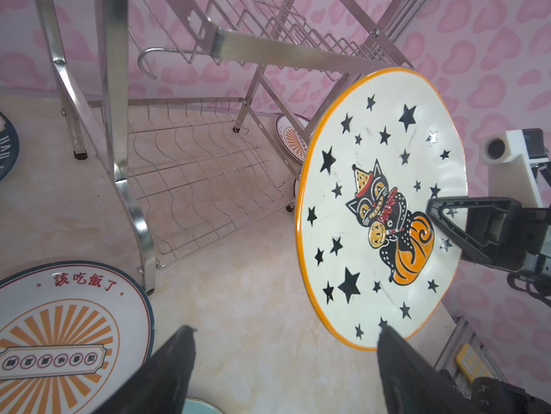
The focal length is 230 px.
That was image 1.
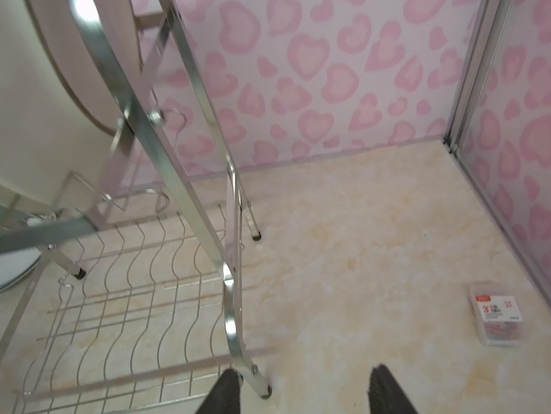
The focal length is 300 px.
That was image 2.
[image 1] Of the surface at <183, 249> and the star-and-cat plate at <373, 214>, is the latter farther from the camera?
Nope
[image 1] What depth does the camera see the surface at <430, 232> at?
Roughly 23.5 cm
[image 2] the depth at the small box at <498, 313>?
Roughly 35.1 cm
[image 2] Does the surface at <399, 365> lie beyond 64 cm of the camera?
Nope
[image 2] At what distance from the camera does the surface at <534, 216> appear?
Roughly 44.5 cm
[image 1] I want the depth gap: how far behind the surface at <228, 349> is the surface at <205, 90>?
Roughly 22.5 cm
